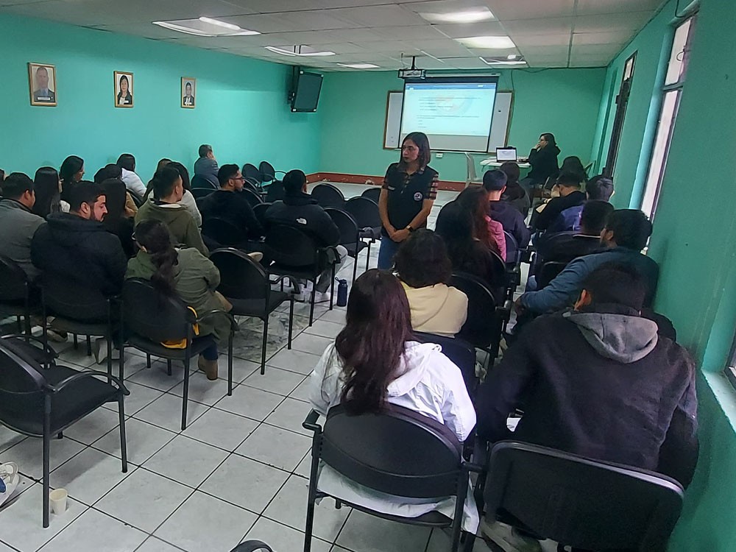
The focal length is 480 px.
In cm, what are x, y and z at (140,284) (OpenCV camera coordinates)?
(-105, 4, 224)

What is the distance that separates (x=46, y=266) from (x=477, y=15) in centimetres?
387

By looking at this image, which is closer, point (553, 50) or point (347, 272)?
point (347, 272)

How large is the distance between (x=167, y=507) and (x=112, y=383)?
0.66m

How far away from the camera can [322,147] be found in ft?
37.6

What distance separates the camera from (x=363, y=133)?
11.0 m

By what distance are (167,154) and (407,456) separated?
22.7ft

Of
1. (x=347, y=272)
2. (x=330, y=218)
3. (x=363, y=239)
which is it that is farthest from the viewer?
(x=363, y=239)

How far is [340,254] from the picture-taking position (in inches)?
161

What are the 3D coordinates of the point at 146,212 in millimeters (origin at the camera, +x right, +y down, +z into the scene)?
(-1382, -398, 3029)

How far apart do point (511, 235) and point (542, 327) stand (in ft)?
8.42

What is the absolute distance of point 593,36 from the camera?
5270 mm

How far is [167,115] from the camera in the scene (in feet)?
23.0

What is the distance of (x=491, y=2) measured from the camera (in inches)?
149

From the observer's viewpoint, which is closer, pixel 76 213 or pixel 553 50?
pixel 76 213

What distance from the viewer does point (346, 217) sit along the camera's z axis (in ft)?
14.5

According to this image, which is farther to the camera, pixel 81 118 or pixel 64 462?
pixel 81 118

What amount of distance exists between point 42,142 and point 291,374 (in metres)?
4.44

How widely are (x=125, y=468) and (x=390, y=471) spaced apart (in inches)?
54.2

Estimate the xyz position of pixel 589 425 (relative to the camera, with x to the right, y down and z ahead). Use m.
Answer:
(0.61, 0.41, 1.34)

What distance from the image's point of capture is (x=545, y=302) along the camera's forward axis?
249 centimetres

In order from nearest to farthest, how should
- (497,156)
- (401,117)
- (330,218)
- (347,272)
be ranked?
1. (330,218)
2. (347,272)
3. (497,156)
4. (401,117)

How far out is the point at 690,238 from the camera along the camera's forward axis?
2035 mm
